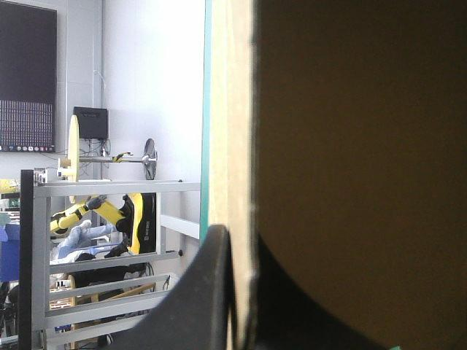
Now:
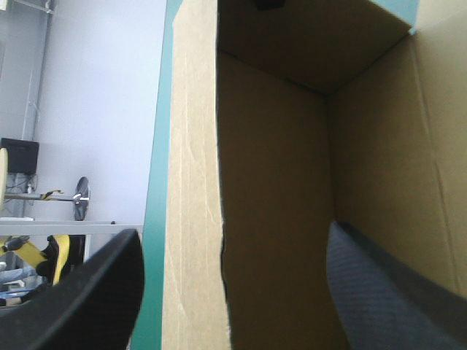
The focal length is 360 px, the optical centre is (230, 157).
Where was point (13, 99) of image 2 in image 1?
[80, 68]
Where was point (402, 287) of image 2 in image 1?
on the gripper
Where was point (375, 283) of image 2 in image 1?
on the gripper
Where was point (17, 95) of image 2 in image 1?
[83, 64]
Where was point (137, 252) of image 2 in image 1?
on the gripper
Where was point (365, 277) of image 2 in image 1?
on the gripper
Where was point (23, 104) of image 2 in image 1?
[89, 73]
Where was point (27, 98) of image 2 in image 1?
[92, 66]
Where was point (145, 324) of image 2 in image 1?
hidden
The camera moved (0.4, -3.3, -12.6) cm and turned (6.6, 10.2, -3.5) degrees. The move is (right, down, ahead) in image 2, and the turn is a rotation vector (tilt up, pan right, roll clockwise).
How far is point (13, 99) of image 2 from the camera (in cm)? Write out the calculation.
Same point in image 1: (80, 68)
Lens distortion: small
Without the rotation = (80, 68) rotated by (-6.6, -10.2, 3.5) degrees = (8, 93)
Parallax in y = 93 − 99 = -6 px, too small to triangulate
Depth by eye ≈ 393.0 cm
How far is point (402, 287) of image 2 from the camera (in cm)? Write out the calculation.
Same point in image 1: it moves with the camera, so can't triangulate
Depth by eye ≈ 7.8 cm
